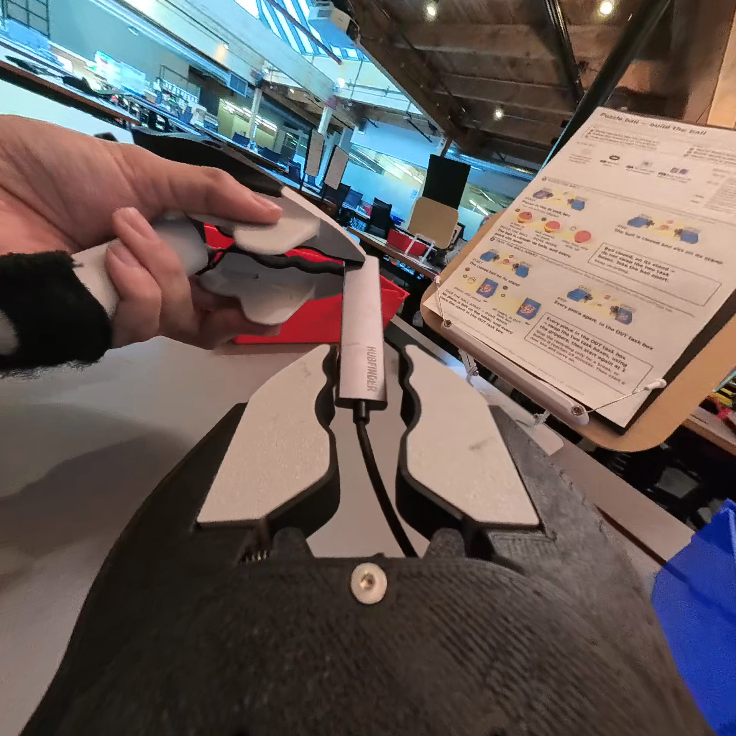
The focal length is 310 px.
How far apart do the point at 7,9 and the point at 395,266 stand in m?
6.771

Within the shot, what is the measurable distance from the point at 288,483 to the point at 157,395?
24.3 cm

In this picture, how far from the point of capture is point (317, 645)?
0.043 metres

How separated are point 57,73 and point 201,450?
4.050 m

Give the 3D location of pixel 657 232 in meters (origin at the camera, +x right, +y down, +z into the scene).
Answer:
(0.364, -0.170, 0.388)

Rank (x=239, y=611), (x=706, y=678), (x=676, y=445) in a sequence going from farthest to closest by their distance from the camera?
(x=676, y=445) → (x=706, y=678) → (x=239, y=611)

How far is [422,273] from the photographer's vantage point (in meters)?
1.924

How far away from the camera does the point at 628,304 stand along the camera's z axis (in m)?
0.373

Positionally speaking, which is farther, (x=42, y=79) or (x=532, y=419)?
(x=42, y=79)

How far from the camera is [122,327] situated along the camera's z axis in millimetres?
133

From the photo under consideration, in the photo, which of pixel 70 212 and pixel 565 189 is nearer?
pixel 70 212

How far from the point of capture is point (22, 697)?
113mm

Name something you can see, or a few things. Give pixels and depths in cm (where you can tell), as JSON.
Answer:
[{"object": "red bin", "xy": [318, 322], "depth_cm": 42.7}, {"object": "hub", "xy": [360, 318], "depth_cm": 15.3}, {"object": "black cable", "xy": [374, 470]}, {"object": "table", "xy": [119, 398], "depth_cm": 23.7}]

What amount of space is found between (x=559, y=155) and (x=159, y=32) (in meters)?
7.483

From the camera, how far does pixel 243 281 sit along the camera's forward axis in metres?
0.182

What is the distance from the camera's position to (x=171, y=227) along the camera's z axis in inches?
5.95

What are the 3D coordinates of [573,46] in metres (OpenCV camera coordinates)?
(2.393, -3.736, 3.594)

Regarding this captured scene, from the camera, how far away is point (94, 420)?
21.4cm
